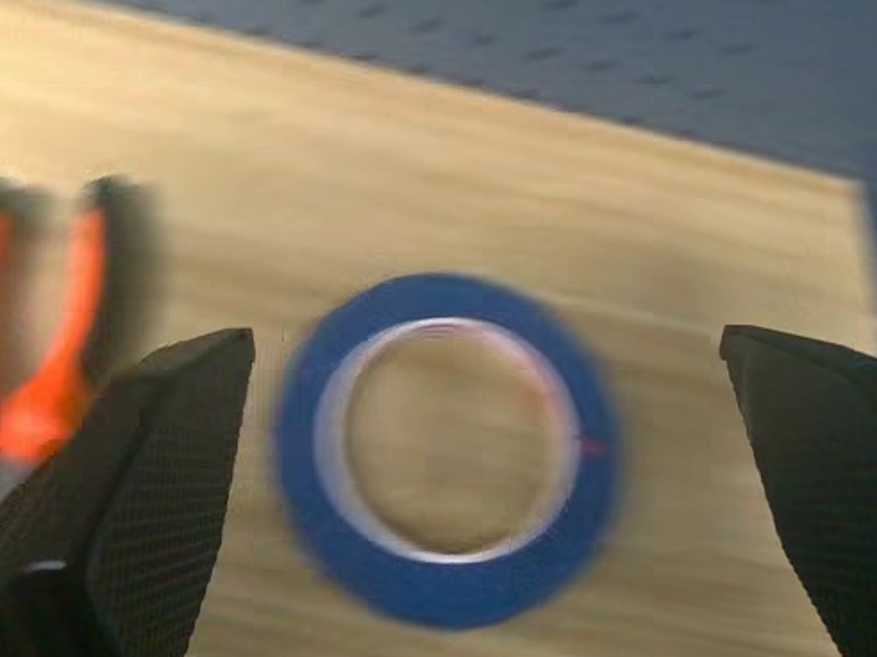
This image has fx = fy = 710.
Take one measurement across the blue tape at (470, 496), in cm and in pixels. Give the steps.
Actual size ≈ 10.2 cm
Edge pixels: (368, 292), (526, 608)
Size in pixels = √((526 - 368)² + (608 - 292)²) = 353 px
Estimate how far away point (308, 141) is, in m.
0.267
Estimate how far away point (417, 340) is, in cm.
22.3
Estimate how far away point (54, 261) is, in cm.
21.7
